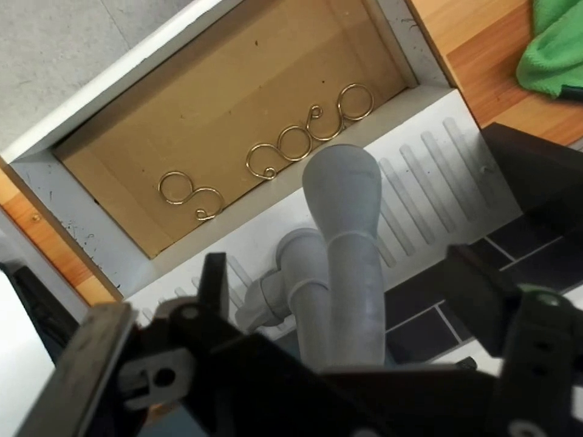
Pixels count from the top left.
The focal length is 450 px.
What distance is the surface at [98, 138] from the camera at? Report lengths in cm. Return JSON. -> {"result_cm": 43.7}
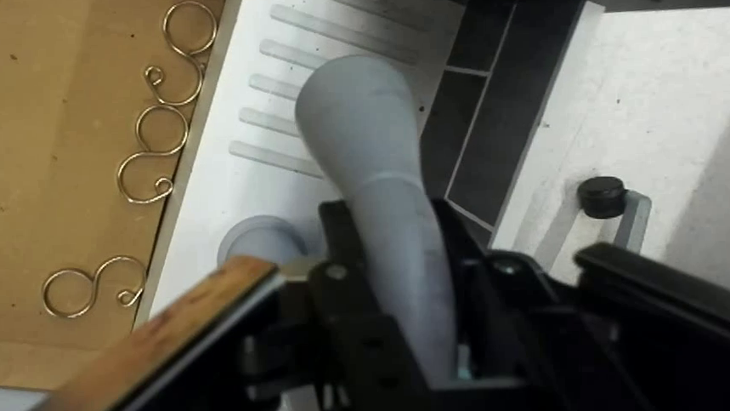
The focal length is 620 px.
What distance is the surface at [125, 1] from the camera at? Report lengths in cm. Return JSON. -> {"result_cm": 37.6}
